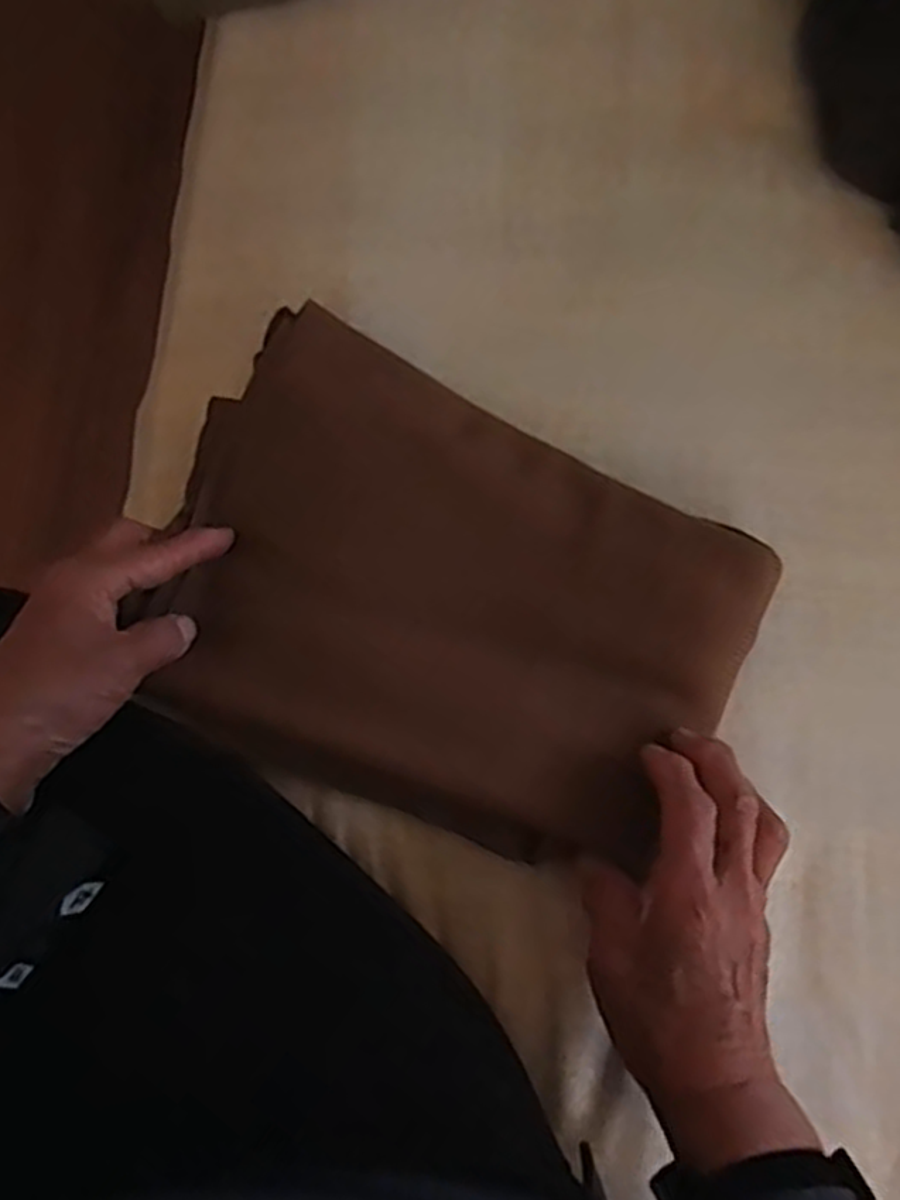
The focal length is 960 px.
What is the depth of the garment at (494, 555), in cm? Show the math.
Endpoints: (192, 461), (715, 730)
Physical size ≈ 30.2 cm
Size in the image = √((715 − 192)² + (730 − 461)²) = 588 px
Depth = focal length × physical size / size in the image = 960 × 30.2 / 588 = 49.3 cm
